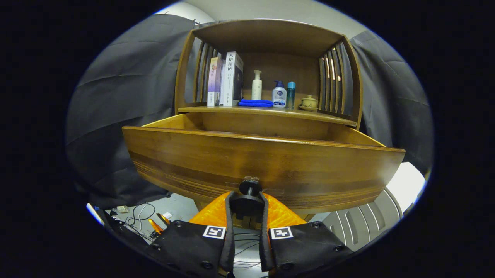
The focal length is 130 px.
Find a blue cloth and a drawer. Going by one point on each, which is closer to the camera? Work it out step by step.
Blue cloth: pixel (256, 103), depth ≈ 46.0 cm
Drawer: pixel (262, 162), depth ≈ 14.2 cm
Comparison: 14.2 < 46.0
Closer to the camera: drawer
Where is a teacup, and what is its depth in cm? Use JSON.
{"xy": [309, 102], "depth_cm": 48.6}
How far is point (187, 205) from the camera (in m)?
0.795
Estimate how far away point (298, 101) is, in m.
0.579
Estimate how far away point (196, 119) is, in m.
0.405
